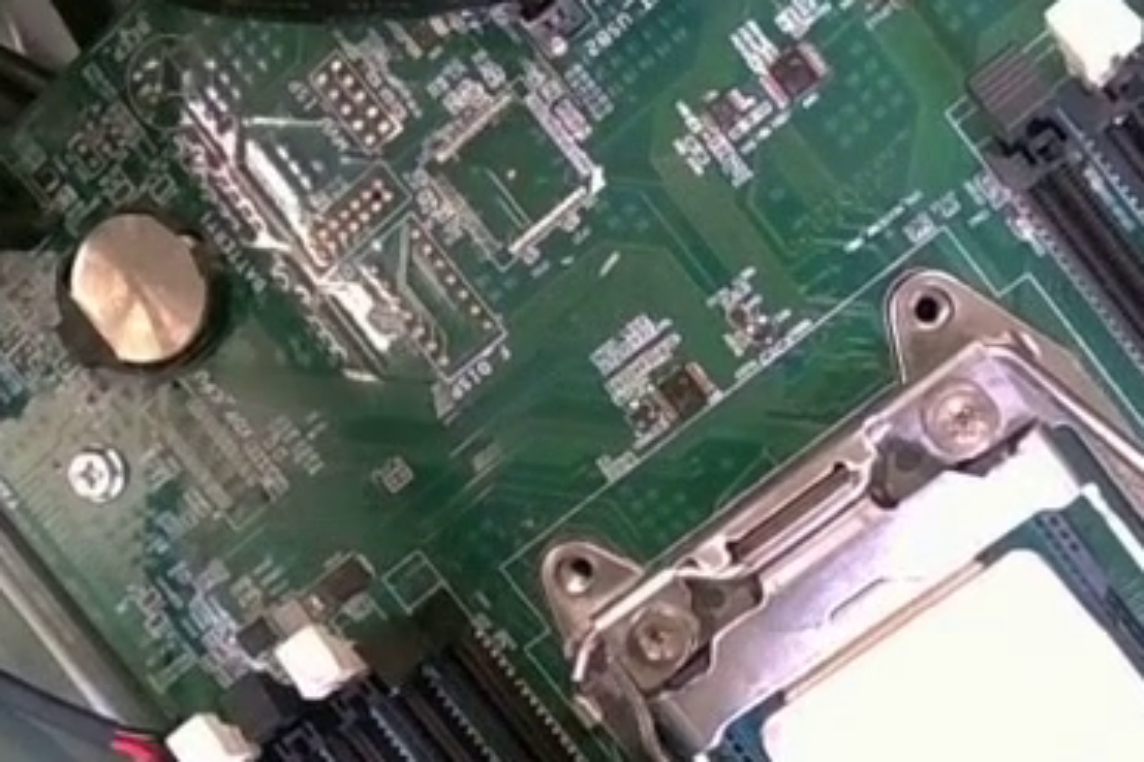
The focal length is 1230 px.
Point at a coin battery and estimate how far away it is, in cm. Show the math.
Pixel: (141, 295)
Opposite edges: (96, 225), (187, 346)
Size in the image = √((187 - 96)² + (346 - 225)²) = 151 px
Physical size ≈ 2.0 cm
Distance from the camera = focal length × physical size / size in the image = 1230 × 2.0 / 151 = 16.3 cm
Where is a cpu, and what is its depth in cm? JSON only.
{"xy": [999, 735], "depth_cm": 14.9}
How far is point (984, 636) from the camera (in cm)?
14.7
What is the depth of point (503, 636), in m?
0.167
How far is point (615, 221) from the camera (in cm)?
15.5
